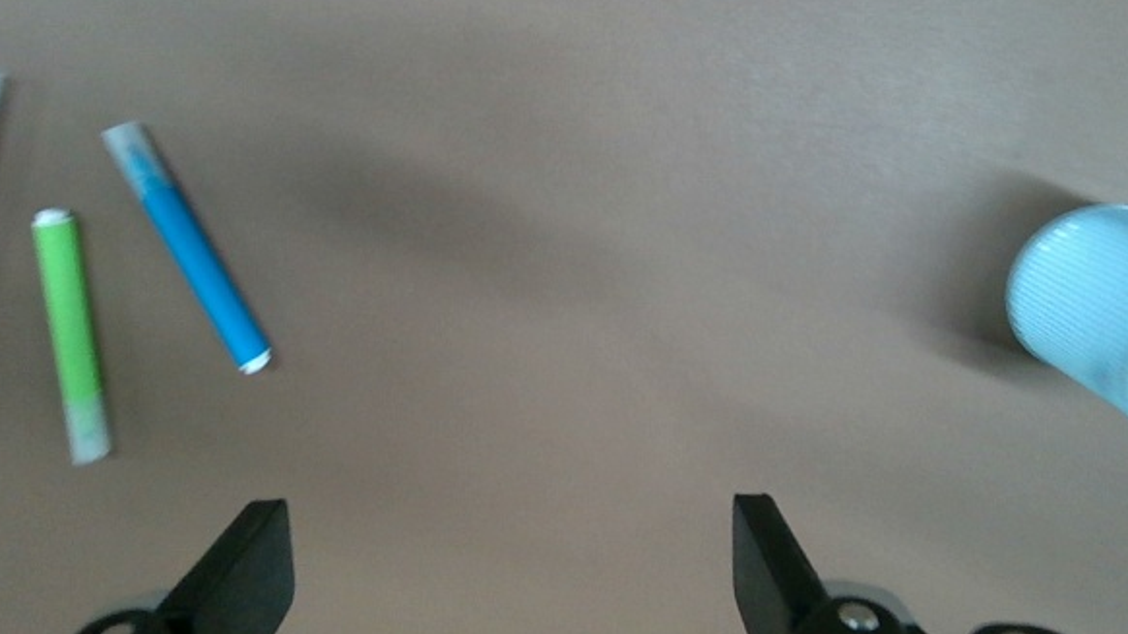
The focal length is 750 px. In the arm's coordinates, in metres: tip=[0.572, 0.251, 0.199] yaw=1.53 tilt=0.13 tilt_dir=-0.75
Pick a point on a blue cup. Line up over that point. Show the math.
Blue cup: at (1101, 322)
Where the gripper would land: (571, 274)
Error right in the picture ≈ 0.205 m
Error up in the picture ≈ -0.001 m
Picture right, in the arm's axes = (cos(yaw), sin(yaw)) = (cos(1.53), sin(1.53)) = (0.041, 0.999)
Picture up, in the arm's axes = (-sin(yaw), cos(yaw)) = (-0.999, 0.041)
Move = error right × picture right + error up × picture up = 0.205 × (0.041, 0.999) + (-0.001) × (-0.999, 0.041) = (0.009, 0.205) m
Goal = tip + move = (0.572, 0.251) + (0.009, 0.205) = (0.581, 0.456) m
Length of the move = √(0.009² + 0.205²) = 0.205 m
Lined up before the move (within 0.02 m)? 0.205 ≥ 0.02, so no
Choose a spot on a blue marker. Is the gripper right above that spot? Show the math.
Blue marker: at (187, 249)
Where the gripper would land: (571, 274)
Error right in the picture ≈ -0.181 m
Error up in the picture ≈ 0.015 m
Picture right, in the arm's axes = (cos(yaw), sin(yaw)) = (cos(1.53), sin(1.53)) = (0.041, 0.999)
Picture up, in the arm's axes = (-sin(yaw), cos(yaw)) = (-0.999, 0.041)
Move = error right × picture right + error up × picture up = -0.181 × (0.041, 0.999) + 0.015 × (-0.999, 0.041) = (-0.022, -0.180) m
Goal = tip + move = (0.572, 0.251) + (-0.022, -0.180) = (0.550, 0.071) m
Length of the move = √((-0.022)² + (-0.180)²) = 0.181 m
Lined up (within 0.02 m)? 0.181 ≥ 0.02, so no
